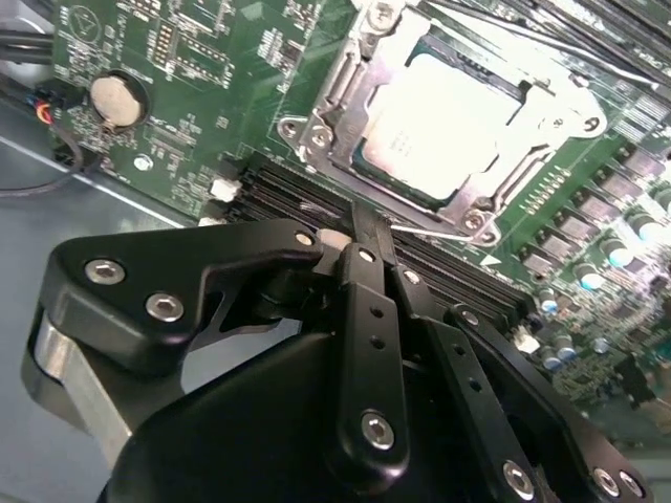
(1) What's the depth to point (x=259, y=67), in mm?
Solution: 154 mm
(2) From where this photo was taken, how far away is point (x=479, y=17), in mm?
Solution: 132 mm
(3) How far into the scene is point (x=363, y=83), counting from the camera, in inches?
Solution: 5.7 in
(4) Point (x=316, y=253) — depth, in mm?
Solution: 113 mm
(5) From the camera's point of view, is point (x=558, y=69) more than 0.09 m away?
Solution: Yes
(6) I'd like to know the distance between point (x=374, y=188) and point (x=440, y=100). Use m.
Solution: 0.042 m
